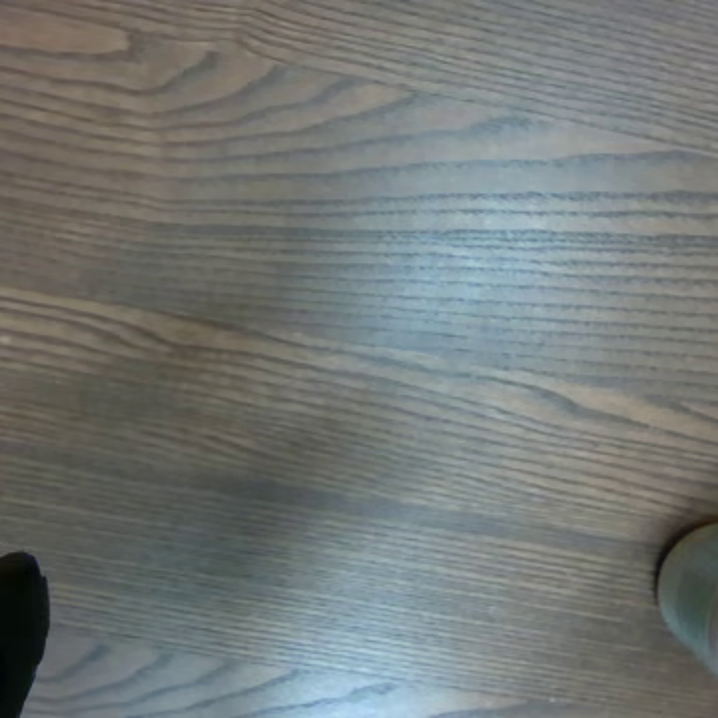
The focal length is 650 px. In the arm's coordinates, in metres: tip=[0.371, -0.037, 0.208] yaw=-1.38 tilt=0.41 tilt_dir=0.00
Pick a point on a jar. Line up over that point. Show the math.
Jar: at (711, 587)
Going straight down, the gripper lands at: (337, 405)
Gap right in the image ≈ 0.046 m
Gap up in the image ≈ 0.004 m
Image right, in the arm's axes = (cos(yaw), sin(yaw)) = (cos(-1.38), sin(-1.38)) = (0.190, -0.982)
Image up, in the arm's axes = (-sin(yaw), cos(yaw)) = (0.982, 0.190)
Move = gap right × image right + gap up × image up = 0.046 × (0.190, -0.982) + 0.004 × (0.982, 0.190) = (0.013, -0.044) m
New position = tip + move = (0.371, -0.037) + (0.013, -0.044) = (0.384, -0.081) m
Distance to move = √(0.013² + (-0.044)²) = 0.046 m
Lined up before moving (within 0.02 m)? 0.046 ≥ 0.02, so no
